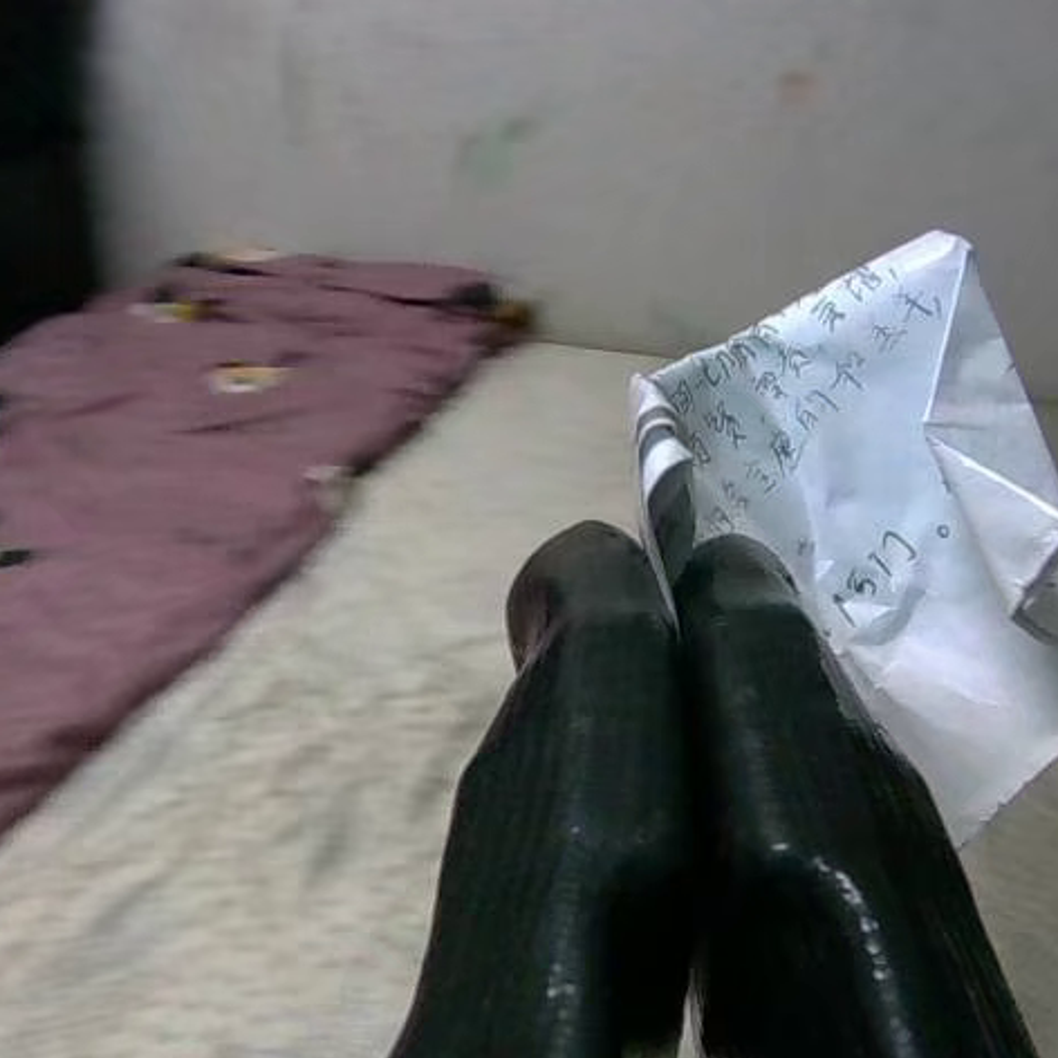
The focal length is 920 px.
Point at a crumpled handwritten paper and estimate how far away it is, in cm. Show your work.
Position in the image: (888, 507)
Endpoints: (775, 315), (983, 823)
Apparent size = √((983 - 775)² + (823 - 315)²) = 549 px
Physical size ≈ 7.3 cm
Depth = focal length · physical size / apparent size = 920 · 7.3 / 549 = 12.2 cm
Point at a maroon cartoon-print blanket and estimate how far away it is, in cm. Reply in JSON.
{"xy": [70, 483], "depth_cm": 90.0}
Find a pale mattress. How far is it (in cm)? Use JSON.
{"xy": [272, 830], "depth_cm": 57.2}
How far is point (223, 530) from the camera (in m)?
0.835
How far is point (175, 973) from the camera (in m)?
0.488
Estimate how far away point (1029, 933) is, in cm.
53.3
